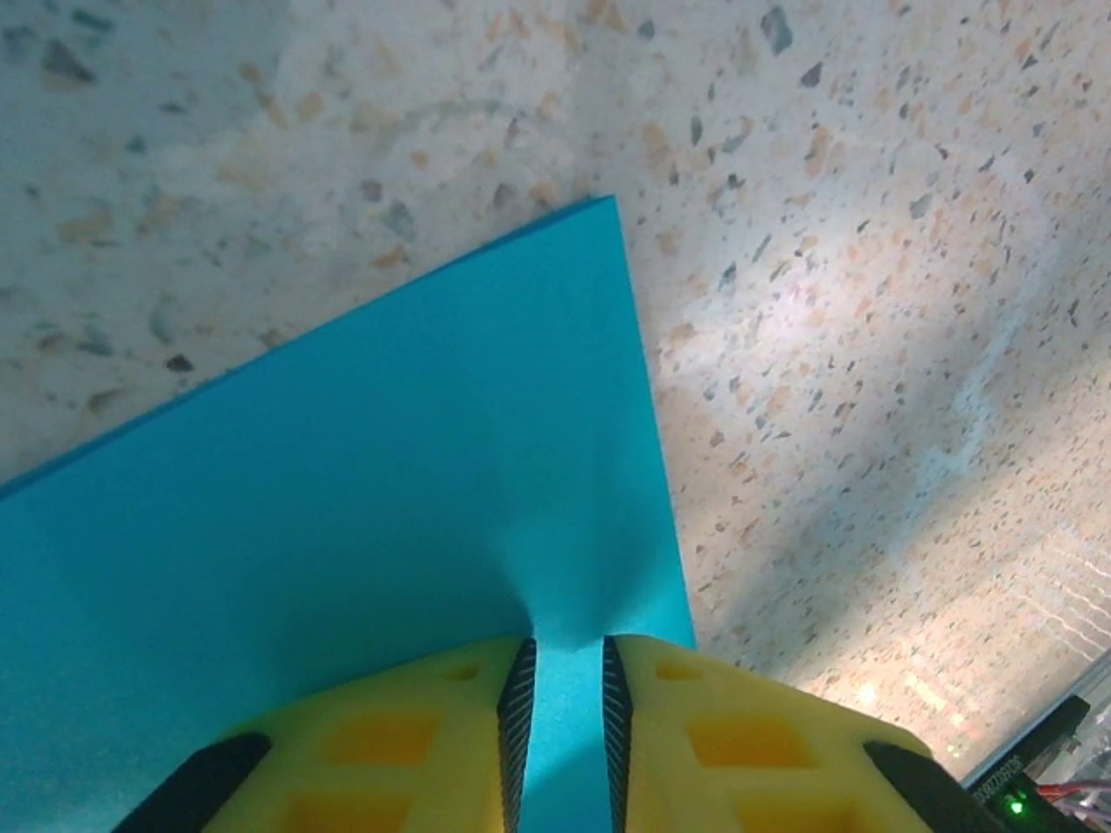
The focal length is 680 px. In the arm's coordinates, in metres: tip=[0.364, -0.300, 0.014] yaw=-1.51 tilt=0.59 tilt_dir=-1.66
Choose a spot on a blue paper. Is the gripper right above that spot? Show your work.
Blue paper: at (426, 478)
Where the gripper would land: (558, 655)
Error right in the image: about -0.015 m
Error up in the image: about 0.037 m
Image right, in the arm's axes = (cos(yaw), sin(yaw)) = (cos(-1.51), sin(-1.51)) = (0.061, -0.998)
Image up, in the arm's axes = (-sin(yaw), cos(yaw)) = (0.998, 0.061)
Move = error right * image right + error up * image up = -0.015 * (0.061, -0.998) + 0.037 * (0.998, 0.061) = (0.036, 0.017) m
Target = tip + move = (0.364, -0.300) + (0.036, 0.017) = (0.400, -0.283) m
Distance to move = sqrt(0.036^2 + 0.017^2) = 0.040 m
Lined up (within 0.02 m)? 0.040 >= 0.02, so no
